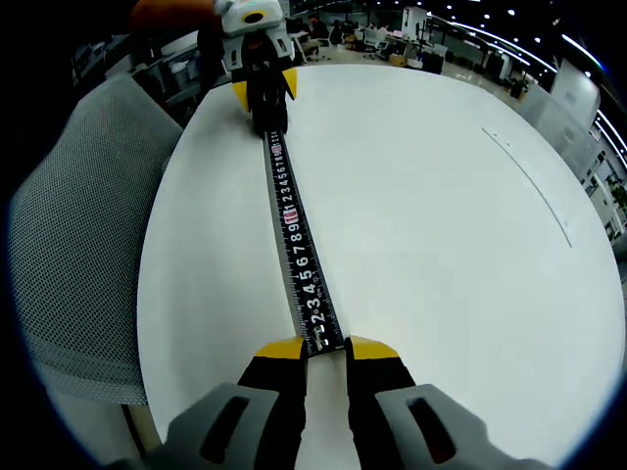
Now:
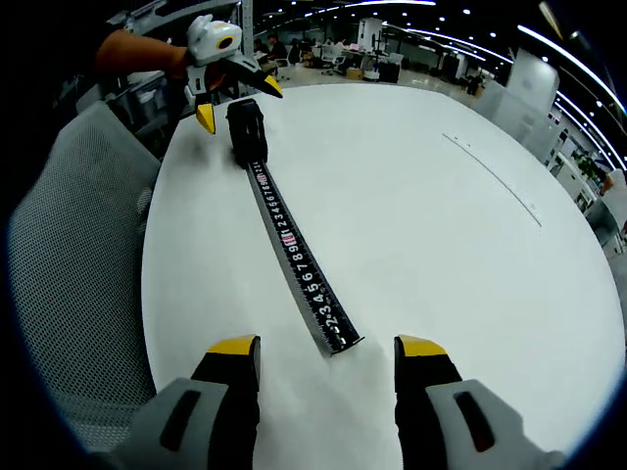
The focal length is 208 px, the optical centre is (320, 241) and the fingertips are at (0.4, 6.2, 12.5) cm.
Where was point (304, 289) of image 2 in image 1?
[295, 275]
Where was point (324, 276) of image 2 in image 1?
[320, 263]
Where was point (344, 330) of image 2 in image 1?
[329, 331]
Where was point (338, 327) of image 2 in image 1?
[324, 326]
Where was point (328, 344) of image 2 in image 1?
[308, 343]
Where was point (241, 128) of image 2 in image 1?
[258, 95]
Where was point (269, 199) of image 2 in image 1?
[280, 170]
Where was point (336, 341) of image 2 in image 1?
[316, 342]
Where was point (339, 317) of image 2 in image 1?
[327, 315]
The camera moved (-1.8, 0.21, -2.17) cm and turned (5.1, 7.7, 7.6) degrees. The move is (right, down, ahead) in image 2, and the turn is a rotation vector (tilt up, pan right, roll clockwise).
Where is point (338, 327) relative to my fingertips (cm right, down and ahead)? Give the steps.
Match in image 1: (324, 326)
Lens distortion: small
Corrected for the turn = (324, 326) rotated by (-5.1, -7.7, -7.6) degrees = (309, 349)
Disparity in x = 309 - 338 = -29 px
Pixels from centre = 309 - 320 = -11 px
Depth = (focal length * move right - pixels from centre * move ahead) / disparity = (208 * (-1.8) - (-11) * (-2.17)) / (-29) = (-374.4 - 23.87) / (-29) = -398.27 / (-29) = 13.7 cm
Right of the camera ≈ 1.2 cm
Down from the camera ≈ 6.1 cm
From the fingertips = (right, down, depth) - fingertips = (1.2, 6.1, 13.7) - (0.4, 6.2, 12.5) = (0.8, -0.1, 1.2) cm
If I closed now, would that point be between the fingertips? maybe
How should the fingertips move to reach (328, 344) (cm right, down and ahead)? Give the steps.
Match in image 1: (308, 343)
Lens distortion: small
Corrected for the turn = (308, 343) rotated by (-5.1, -7.7, -7.6) degrees = (294, 371)
Disparity in x = 294 - 328 = -34 px
Pixels from centre = 294 - 320 = -26 px
Depth = (focal length * move right - pixels from centre * move ahead) / disparity = (208 * (-1.8) - (-26) * (-2.17)) / (-34) = (-374.4 - 56.42) / (-34) = -430.82 / (-34) = 12.7 cm
Right of the camera ≈ 0.5 cm
Down from the camera ≈ 6.9 cm
From the fingertips = (right, down, depth) - fingertips = (0.5, 6.9, 12.7) - (0.4, 6.2, 12.5) = (0.1, 0.7, 0.2) cm
If I closed now, would that point be between the fingertips? yes
